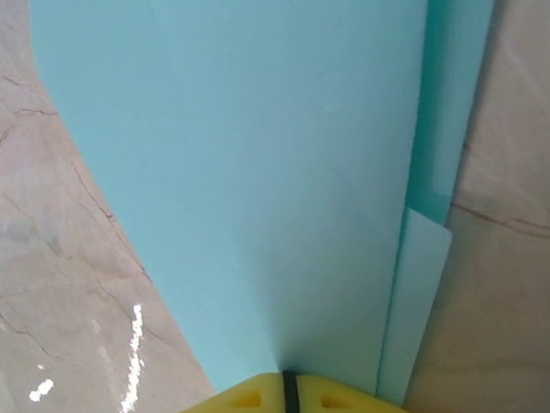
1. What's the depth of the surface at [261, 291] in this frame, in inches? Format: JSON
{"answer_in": 3.5}
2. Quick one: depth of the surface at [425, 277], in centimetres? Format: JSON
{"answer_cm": 6.8}
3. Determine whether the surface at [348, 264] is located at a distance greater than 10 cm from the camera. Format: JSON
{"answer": false}
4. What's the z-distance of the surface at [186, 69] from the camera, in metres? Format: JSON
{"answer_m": 0.084}
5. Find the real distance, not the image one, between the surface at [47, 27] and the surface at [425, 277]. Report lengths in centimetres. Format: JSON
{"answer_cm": 9.3}
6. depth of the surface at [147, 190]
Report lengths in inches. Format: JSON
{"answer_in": 4.0}
